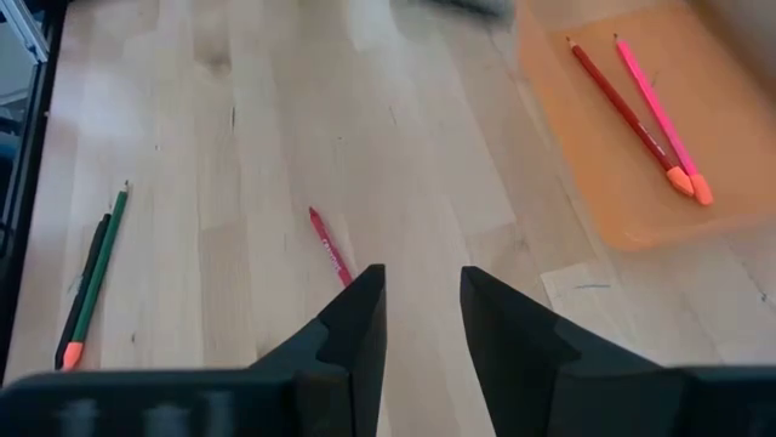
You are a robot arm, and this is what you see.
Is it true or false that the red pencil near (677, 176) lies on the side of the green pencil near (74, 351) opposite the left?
True.
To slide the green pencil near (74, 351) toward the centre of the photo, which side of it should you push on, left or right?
Left.
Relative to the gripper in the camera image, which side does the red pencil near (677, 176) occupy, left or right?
Right.
